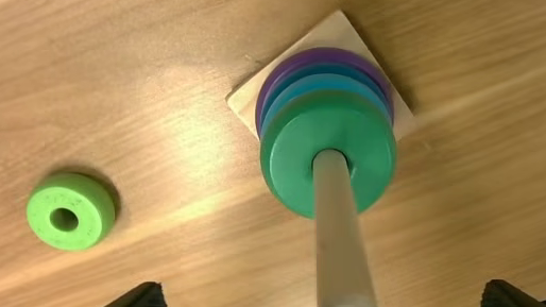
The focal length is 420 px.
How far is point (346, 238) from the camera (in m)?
0.116
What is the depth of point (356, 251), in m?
0.112
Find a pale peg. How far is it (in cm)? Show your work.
Position in the image: (345, 254)
Opposite edges: (316, 246), (363, 244)
Size in the image = sqrt((363 - 316)^2 + (246 - 244)^2) = 47 px
True size: about 1.3 cm
Distance from the camera = focal length * true size / size in the image = 420 * 1.3 / 47 = 11.6 cm
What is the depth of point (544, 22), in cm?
25.0
